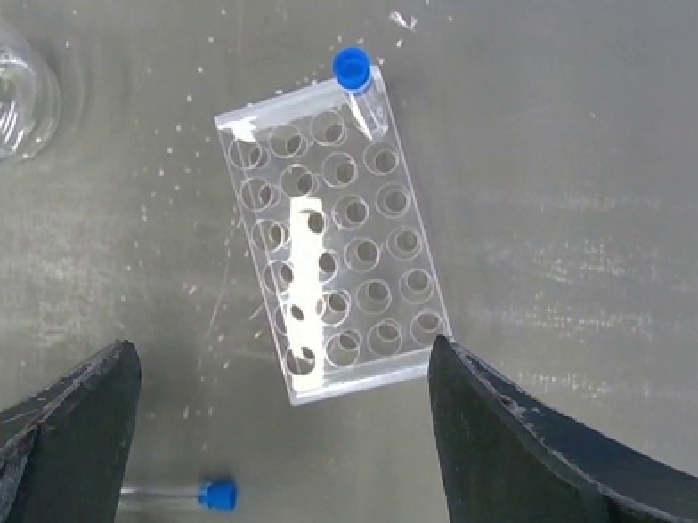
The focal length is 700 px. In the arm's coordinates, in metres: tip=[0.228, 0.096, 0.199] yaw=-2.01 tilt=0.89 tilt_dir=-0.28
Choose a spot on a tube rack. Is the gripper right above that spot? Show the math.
Tube rack: pixel (332, 235)
Spot straight below the gripper: (364, 303)
Offset right in the picture ≈ -0.016 m
Offset up in the picture ≈ 0.031 m
Picture right, in the arm's axes = (cos(yaw), sin(yaw)) = (cos(-2.01), sin(-2.01)) = (-0.425, -0.905)
Picture up, in the arm's axes = (-sin(yaw), cos(yaw)) = (0.905, -0.425)
Move = offset right * picture right + offset up * picture up = -0.016 * (-0.425, -0.905) + 0.031 * (0.905, -0.425) = (0.035, 0.001) m
Goal = tip + move = (0.228, 0.096) + (0.035, 0.001) = (0.263, 0.097) m
Length of the move = sqrt(0.035^2 + 0.001^2) = 0.035 m
Lined up (within 0.02 m)? 0.035 >= 0.02, so no
